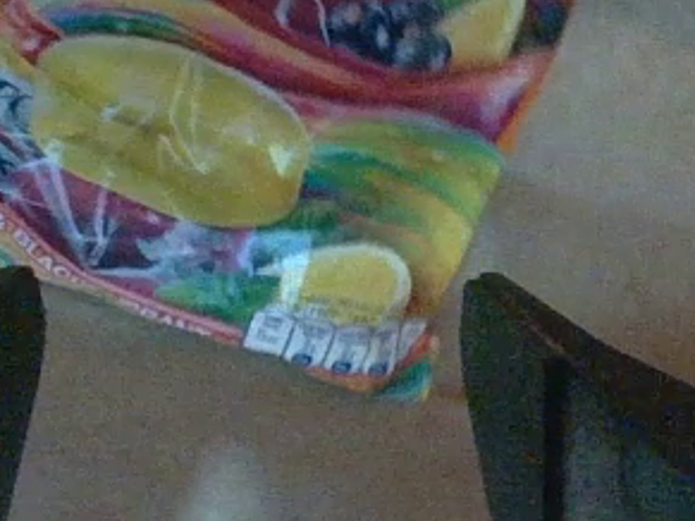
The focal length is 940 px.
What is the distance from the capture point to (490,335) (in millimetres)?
133

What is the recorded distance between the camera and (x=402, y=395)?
0.680 ft

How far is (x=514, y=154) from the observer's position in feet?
0.739

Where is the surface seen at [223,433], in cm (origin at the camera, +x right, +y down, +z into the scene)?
(-2.7, 3.7, 20.6)

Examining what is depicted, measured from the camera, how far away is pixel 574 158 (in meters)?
0.228

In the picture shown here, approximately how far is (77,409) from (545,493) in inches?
4.82

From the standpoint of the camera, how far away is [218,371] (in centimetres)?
20.7

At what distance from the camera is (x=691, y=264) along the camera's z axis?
0.231 metres

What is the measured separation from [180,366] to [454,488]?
6.6cm

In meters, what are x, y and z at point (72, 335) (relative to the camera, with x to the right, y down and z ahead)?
(-0.059, 0.016, 0.202)

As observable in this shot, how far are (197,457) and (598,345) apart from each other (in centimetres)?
11.6

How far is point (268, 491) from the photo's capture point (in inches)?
8.13

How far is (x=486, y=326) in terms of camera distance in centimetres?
13.4

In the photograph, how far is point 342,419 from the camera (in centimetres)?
21.1

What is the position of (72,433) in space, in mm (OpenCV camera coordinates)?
(-59, 37, 200)
